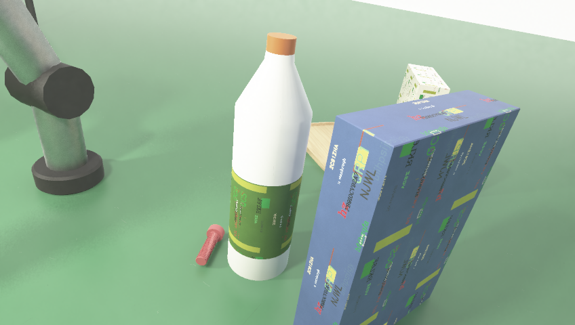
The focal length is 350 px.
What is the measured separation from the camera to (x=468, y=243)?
59.8 cm

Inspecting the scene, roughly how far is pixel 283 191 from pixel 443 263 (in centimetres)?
22.9

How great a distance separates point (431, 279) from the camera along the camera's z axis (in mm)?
448

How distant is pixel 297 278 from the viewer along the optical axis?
1.595 feet

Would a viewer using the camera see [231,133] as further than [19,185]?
Yes

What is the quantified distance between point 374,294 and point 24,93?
21.27 inches

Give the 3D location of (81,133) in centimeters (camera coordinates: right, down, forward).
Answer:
(-33.9, -4.9, 57.9)

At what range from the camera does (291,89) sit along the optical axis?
0.363 metres

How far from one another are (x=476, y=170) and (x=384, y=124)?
153 mm

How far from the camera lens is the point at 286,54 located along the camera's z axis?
35.4 cm

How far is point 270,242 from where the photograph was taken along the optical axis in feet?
1.454

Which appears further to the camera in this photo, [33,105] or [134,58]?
[134,58]

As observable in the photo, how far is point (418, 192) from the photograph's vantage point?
0.292 m

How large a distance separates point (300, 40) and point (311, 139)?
1.250 meters

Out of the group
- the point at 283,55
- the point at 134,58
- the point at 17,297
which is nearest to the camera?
the point at 283,55

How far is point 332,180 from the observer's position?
0.289 metres

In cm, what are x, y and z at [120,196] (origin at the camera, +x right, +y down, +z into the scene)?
(-28.3, 5.7, 59.4)
